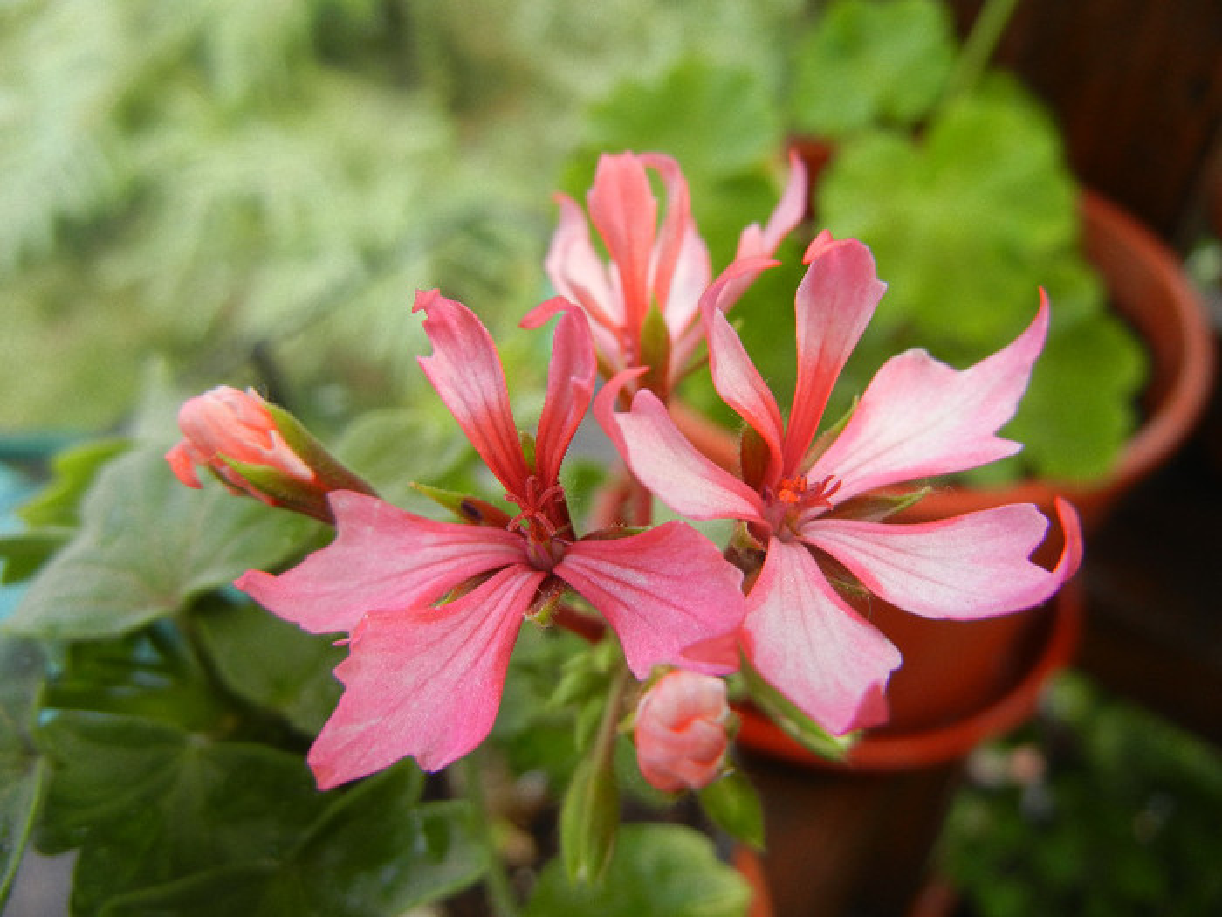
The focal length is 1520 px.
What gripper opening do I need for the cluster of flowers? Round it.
Best guess: 7 cm.
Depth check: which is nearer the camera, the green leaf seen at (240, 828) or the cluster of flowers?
I'd say the cluster of flowers.
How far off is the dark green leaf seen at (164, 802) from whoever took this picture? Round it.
Approximately 16 cm.
